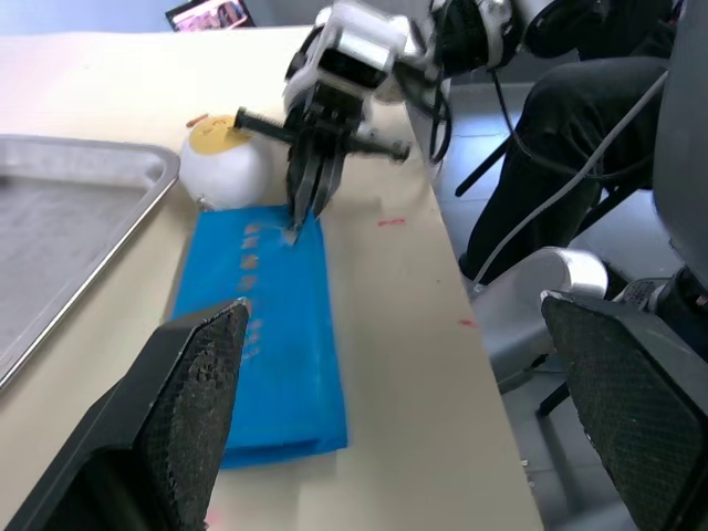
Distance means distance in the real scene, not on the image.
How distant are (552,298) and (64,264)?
0.966ft

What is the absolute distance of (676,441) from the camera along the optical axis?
6.1cm

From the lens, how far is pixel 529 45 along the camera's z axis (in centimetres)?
34.0

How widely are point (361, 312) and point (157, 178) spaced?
0.663 feet

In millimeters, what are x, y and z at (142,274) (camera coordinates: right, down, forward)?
(-131, 5, 267)

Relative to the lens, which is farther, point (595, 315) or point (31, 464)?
point (31, 464)

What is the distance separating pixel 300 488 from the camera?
17.8 cm

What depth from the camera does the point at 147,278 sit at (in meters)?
0.26

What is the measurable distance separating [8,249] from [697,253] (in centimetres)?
43.5

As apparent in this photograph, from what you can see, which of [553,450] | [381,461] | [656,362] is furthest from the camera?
[553,450]

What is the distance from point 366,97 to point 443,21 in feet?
0.37

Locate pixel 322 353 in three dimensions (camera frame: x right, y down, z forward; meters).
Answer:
(-0.015, 0.041, 0.208)

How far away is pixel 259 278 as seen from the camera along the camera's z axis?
244 mm

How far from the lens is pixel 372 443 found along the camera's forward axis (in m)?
0.19

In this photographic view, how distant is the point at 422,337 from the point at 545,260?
0.27m

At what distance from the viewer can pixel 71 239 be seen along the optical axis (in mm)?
297

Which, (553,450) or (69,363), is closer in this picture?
(69,363)

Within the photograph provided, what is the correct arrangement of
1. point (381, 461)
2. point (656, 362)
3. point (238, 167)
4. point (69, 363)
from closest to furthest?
point (656, 362) → point (381, 461) → point (69, 363) → point (238, 167)

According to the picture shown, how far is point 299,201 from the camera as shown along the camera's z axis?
27.0 centimetres

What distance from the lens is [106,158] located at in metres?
0.35

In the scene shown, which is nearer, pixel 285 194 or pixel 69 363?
pixel 69 363

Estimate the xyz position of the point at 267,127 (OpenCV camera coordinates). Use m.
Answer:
(-0.058, -0.093, 0.289)

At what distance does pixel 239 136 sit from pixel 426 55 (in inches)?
6.03
